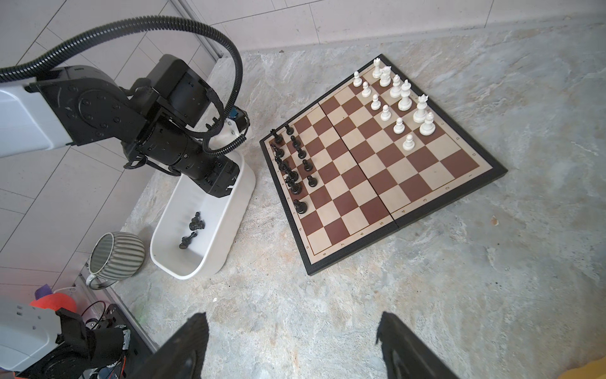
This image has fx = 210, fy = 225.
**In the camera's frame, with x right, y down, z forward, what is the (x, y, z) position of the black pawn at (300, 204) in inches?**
(0.5, 0.0, 14.0)

